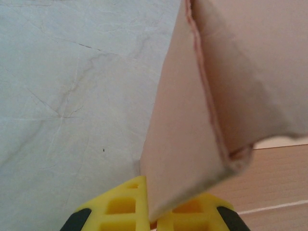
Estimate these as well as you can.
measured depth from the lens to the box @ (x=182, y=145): 5.7 cm
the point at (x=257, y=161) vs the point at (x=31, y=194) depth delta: 4.7 cm
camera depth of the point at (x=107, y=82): 14.3 cm
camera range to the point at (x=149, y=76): 16.4 cm
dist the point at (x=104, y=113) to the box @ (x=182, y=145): 8.3 cm
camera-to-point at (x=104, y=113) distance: 12.8 cm
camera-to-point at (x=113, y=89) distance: 14.2 cm
